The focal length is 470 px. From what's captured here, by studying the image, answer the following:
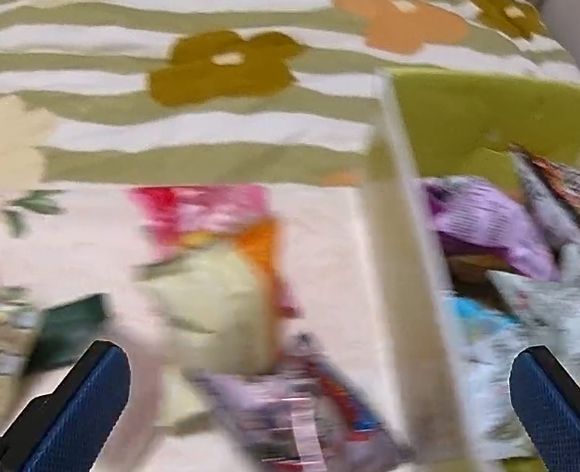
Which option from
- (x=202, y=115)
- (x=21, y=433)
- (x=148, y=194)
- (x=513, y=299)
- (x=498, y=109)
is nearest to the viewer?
(x=21, y=433)

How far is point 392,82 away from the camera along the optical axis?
330mm

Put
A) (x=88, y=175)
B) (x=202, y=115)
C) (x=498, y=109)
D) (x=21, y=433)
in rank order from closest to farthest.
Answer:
(x=21, y=433) < (x=498, y=109) < (x=88, y=175) < (x=202, y=115)

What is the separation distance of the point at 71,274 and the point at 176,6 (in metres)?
0.711

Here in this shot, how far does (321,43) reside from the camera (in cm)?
83.3

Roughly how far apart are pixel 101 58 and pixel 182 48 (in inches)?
6.01

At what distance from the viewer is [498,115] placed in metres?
0.376

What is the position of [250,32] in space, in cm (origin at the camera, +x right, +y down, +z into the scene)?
(-7.8, -37.7, 82.5)

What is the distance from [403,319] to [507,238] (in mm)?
93

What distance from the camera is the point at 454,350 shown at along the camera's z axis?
212 millimetres

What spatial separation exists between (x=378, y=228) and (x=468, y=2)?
0.980 metres

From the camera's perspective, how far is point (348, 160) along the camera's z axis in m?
0.683

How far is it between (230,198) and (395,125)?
0.125 m

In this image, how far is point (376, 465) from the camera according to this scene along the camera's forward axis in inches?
10.76

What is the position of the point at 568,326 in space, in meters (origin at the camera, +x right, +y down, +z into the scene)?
(0.154, 0.052, 0.228)

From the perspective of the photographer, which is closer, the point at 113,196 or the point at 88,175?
the point at 113,196

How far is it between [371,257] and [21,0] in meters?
0.955

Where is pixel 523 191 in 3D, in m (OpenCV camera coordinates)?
(0.192, -0.036, 0.357)

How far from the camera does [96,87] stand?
2.416 feet

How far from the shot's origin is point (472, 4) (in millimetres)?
1039

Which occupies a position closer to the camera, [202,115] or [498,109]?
[498,109]

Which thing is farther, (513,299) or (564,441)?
(513,299)

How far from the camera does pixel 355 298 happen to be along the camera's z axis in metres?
0.363
